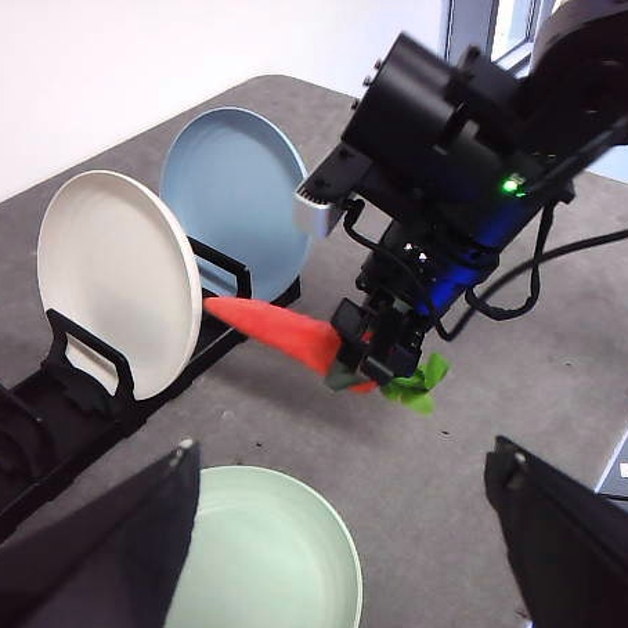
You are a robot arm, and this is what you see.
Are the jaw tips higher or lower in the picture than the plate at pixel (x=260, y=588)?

higher

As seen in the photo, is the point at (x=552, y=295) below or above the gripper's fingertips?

above

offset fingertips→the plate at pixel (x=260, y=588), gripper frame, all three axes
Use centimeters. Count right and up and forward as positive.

[-6.3, -26.5, 25.1]

